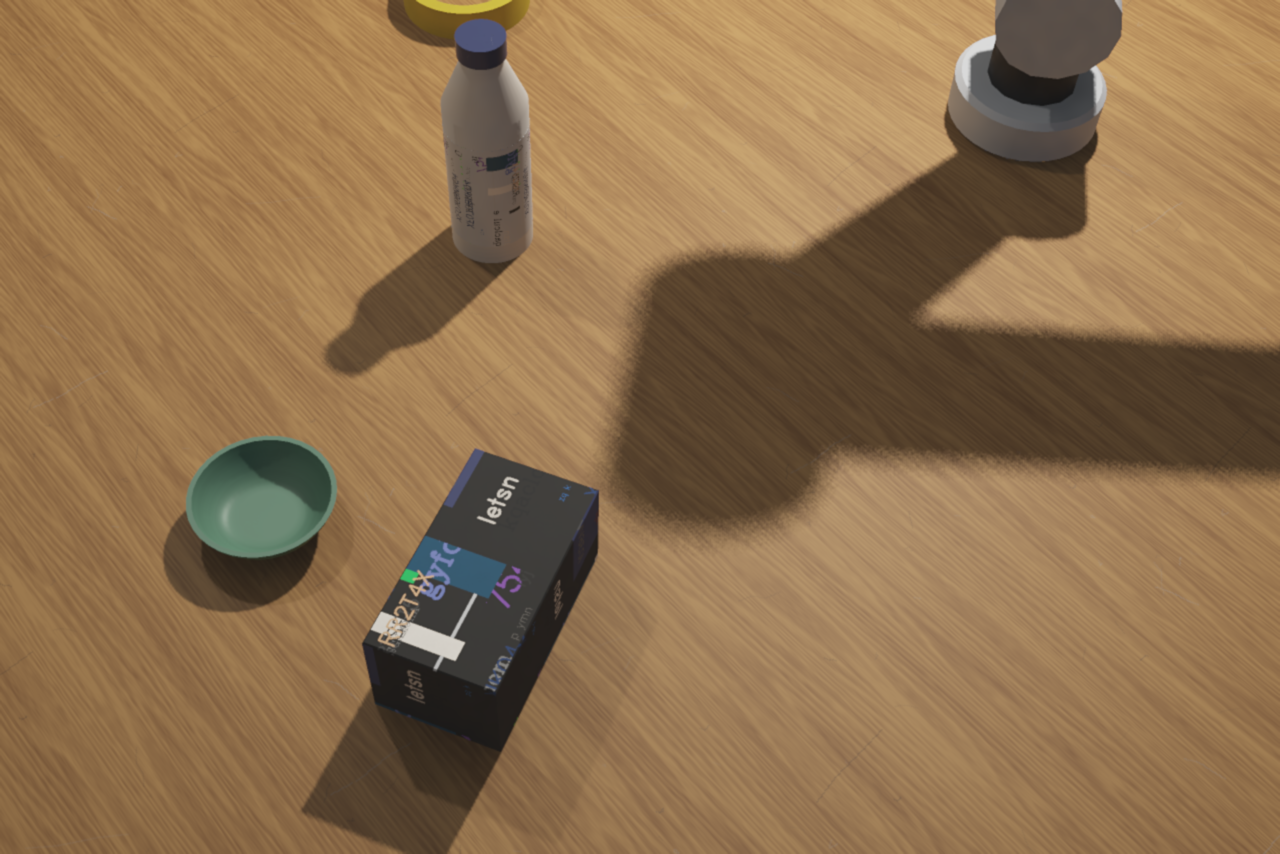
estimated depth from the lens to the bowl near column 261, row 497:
0.895 meters
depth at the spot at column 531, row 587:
0.793 meters
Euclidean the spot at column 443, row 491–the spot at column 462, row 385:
0.079 meters
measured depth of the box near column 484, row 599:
0.788 meters
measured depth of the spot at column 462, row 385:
0.955 meters
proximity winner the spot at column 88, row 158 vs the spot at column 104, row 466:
The spot at column 104, row 466
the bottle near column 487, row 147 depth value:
0.940 meters
